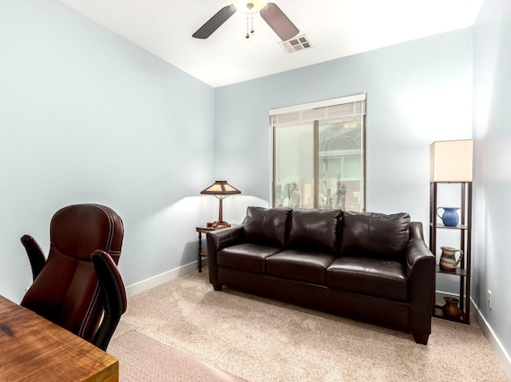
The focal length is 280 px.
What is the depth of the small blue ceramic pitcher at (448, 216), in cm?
255.9
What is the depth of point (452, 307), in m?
2.49
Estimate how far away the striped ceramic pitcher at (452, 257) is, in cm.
252.7
